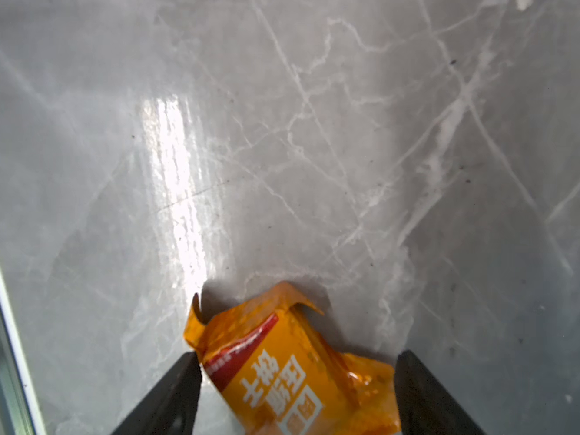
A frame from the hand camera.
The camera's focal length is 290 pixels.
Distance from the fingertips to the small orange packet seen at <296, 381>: 0.6 centimetres.
